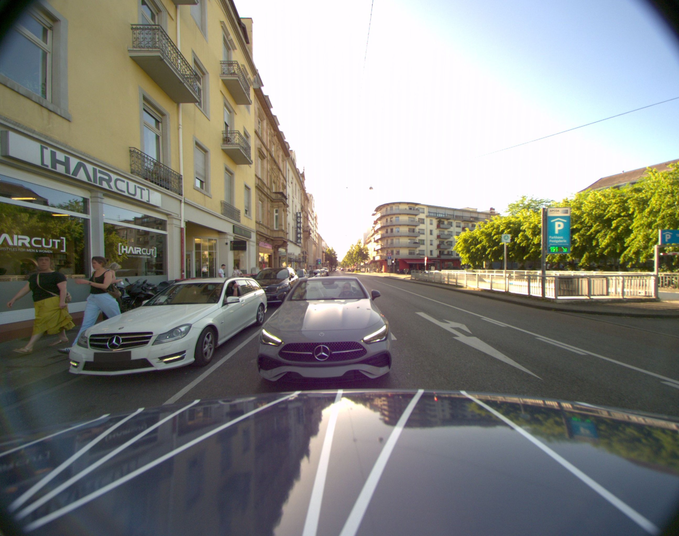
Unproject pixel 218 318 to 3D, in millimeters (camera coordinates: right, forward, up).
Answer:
(-2321, 4511, -913)

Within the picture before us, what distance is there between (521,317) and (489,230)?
2564 cm

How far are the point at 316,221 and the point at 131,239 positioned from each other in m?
60.8

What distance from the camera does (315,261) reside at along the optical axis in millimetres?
64426

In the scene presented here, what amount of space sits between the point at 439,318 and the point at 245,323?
5.77 metres

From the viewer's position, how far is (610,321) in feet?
24.2

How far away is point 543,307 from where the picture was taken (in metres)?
9.47

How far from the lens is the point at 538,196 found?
145ft

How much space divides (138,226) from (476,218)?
263ft

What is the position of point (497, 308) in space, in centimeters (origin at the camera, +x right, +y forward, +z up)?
(643, 977, -155)

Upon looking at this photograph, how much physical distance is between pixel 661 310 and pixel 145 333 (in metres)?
14.7

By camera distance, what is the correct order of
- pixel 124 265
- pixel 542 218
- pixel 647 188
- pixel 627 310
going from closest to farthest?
1. pixel 627 310
2. pixel 542 218
3. pixel 124 265
4. pixel 647 188

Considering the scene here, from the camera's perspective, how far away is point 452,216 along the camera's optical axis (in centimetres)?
6796

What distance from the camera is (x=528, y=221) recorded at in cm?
2643

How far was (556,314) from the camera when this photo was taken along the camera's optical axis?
8562 mm

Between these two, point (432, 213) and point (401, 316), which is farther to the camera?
point (432, 213)

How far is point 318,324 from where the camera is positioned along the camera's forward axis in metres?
3.29

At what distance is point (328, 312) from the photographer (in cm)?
388

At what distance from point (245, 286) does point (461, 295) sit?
12.4 metres

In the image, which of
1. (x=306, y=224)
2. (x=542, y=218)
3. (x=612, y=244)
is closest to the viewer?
(x=542, y=218)

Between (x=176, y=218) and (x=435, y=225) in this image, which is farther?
(x=435, y=225)

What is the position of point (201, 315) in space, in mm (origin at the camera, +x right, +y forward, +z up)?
(-2497, 4282, -810)

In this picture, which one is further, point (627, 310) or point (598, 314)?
point (627, 310)
